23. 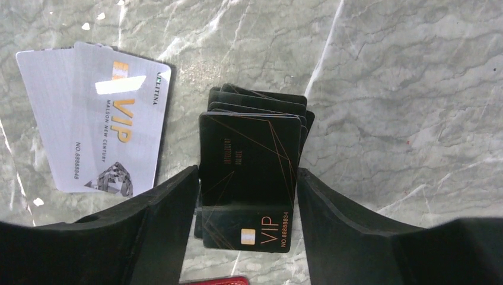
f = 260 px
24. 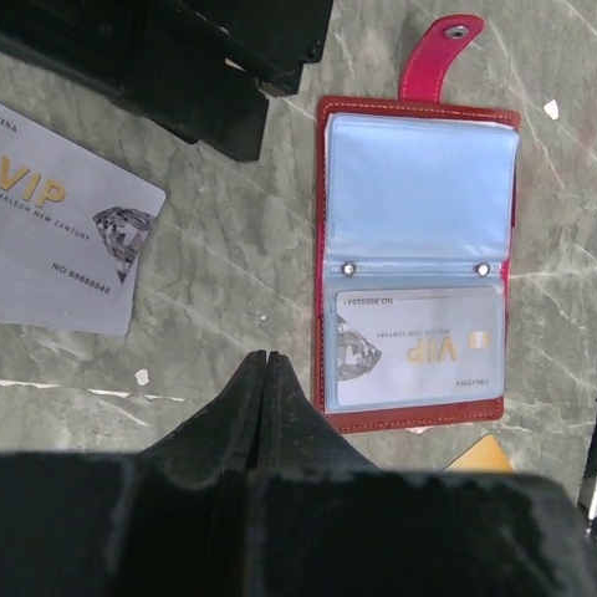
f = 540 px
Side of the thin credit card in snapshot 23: left.
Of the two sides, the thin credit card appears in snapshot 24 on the right.
